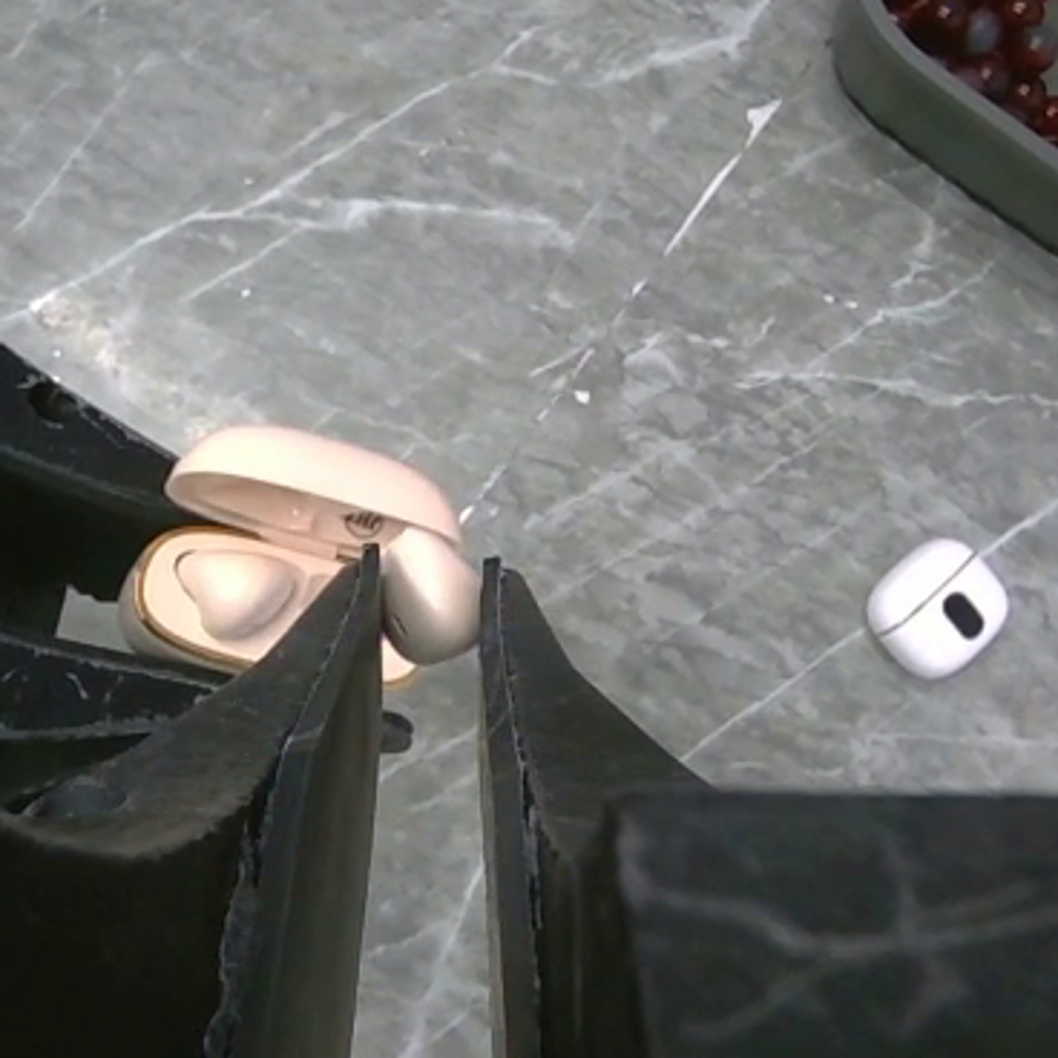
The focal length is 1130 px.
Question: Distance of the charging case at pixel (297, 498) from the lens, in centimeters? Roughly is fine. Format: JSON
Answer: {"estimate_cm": 19}

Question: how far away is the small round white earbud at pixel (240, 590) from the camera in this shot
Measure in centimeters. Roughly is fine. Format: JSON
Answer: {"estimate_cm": 19}

